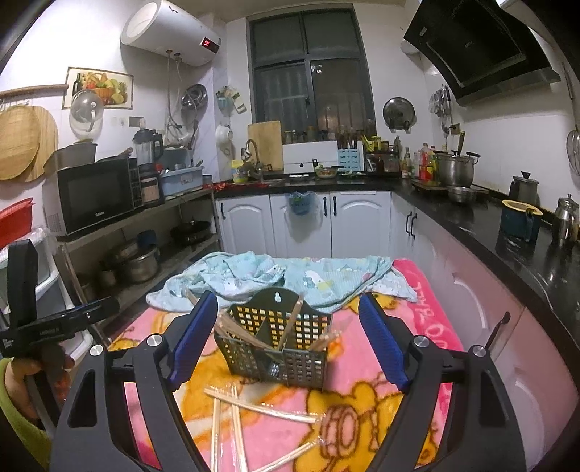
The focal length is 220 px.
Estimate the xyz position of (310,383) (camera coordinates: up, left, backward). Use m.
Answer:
(-0.236, -0.038, -0.308)

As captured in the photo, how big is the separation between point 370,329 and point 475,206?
0.92 m

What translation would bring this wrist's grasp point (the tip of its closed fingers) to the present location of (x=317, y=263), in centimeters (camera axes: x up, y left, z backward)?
(-4.6, -9.9, -61.4)

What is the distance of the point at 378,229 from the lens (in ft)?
4.63

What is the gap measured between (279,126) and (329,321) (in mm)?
1891

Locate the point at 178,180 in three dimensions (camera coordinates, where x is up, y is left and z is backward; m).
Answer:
(0.374, 0.699, -1.276)

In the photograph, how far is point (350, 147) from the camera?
1.77 metres

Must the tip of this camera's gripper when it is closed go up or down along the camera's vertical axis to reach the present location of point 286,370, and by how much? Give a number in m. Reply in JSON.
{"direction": "down", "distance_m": 0.171}

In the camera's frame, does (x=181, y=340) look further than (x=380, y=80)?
No

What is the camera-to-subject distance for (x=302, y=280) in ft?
1.96

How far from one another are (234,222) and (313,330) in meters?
1.39

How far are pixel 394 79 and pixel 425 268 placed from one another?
1.72m

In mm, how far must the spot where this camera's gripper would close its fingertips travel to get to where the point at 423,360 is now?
83

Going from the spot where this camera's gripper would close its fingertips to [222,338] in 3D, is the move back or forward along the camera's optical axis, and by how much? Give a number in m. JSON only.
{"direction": "forward", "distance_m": 0.184}

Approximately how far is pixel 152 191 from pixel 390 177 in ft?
5.54

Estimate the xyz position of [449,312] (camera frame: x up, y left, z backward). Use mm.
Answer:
(-225, -492, -520)

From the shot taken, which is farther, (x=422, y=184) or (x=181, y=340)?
(x=422, y=184)

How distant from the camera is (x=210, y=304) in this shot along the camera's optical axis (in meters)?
0.11

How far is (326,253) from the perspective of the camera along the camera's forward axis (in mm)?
1574

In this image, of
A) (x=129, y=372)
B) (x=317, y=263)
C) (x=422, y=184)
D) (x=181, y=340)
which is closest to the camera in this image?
(x=129, y=372)

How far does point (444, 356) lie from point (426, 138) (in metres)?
2.08

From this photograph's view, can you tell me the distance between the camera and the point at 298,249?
1.61 metres

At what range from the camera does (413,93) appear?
4.692ft

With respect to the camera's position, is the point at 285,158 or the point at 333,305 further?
the point at 285,158

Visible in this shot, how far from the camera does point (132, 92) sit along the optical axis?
3.336 ft

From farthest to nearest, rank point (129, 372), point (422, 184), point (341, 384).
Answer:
point (422, 184) > point (341, 384) > point (129, 372)

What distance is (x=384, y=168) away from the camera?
5.426 feet
